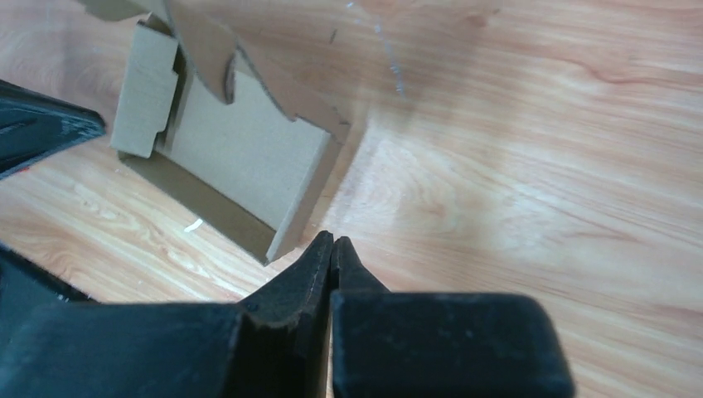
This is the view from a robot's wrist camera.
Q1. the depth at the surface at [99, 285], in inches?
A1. 11.5 in

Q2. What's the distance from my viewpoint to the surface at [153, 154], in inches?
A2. 9.5 in

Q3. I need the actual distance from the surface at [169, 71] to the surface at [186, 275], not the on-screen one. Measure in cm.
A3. 13.8 cm

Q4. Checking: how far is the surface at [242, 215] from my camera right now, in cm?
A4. 22.1 cm

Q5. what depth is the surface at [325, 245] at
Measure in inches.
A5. 4.9 in

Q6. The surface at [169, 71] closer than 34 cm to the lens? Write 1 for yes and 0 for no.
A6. 1

